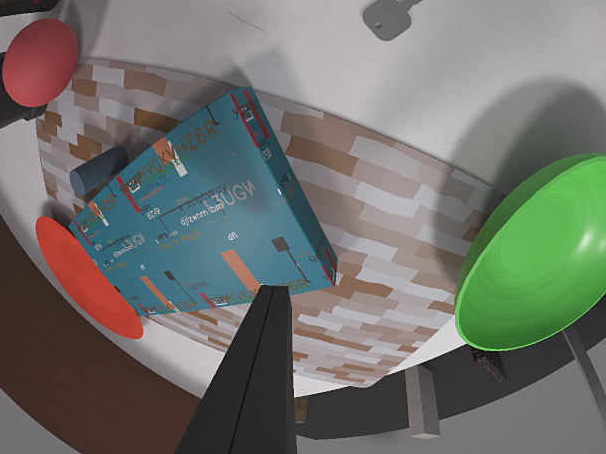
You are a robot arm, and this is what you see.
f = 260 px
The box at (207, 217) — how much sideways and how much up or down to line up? Needs 0.053 m to the left and 0.014 m up to point at the box.
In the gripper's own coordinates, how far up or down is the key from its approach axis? Nudge it 0.131 m up.
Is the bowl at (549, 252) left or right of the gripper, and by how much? Something like 0.222 m to the right.
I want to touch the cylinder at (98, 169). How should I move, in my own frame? 0.145 m to the left, 0.052 m up and 0.048 m forward to get there.
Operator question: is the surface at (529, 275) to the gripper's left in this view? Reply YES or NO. NO
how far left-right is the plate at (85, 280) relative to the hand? 0.365 m to the left, approximately.
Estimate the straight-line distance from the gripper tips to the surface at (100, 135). 0.208 m.
